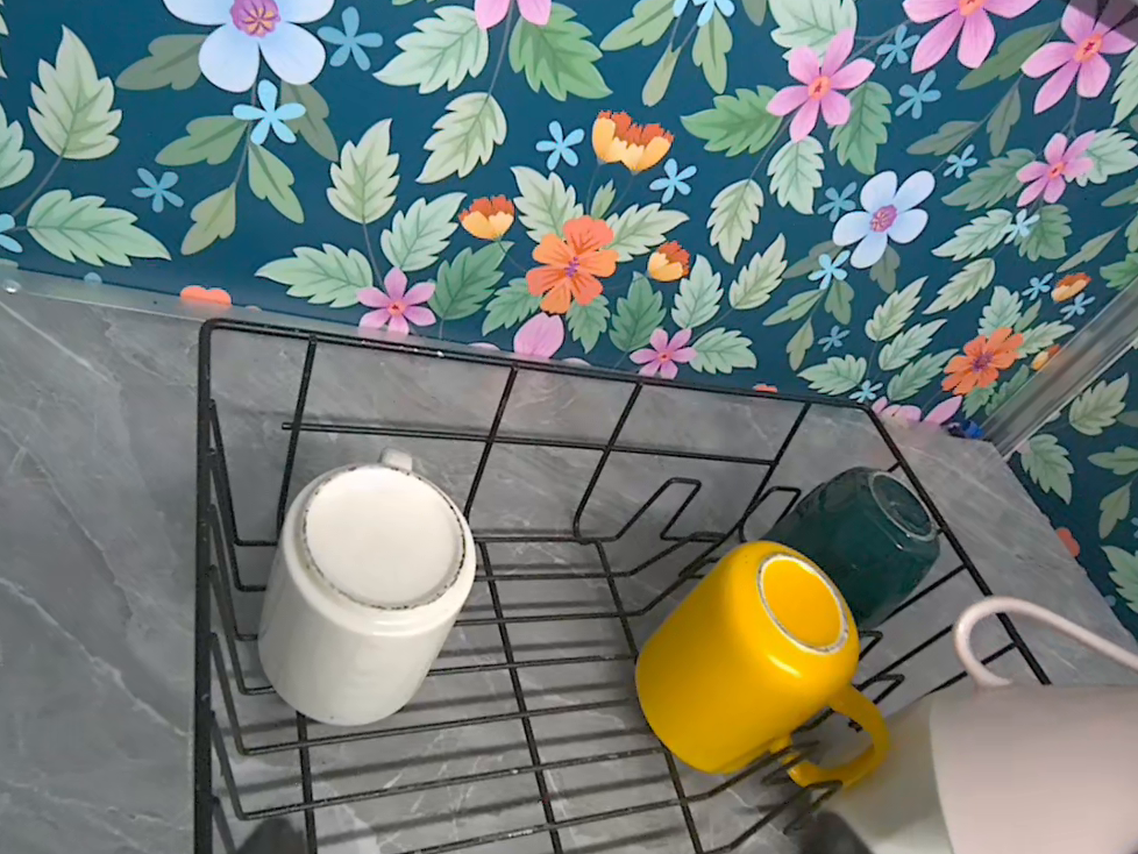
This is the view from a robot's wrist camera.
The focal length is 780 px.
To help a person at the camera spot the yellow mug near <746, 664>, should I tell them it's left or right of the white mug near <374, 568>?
right
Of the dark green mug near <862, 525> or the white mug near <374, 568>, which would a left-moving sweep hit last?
the white mug
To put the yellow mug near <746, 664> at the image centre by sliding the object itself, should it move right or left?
left
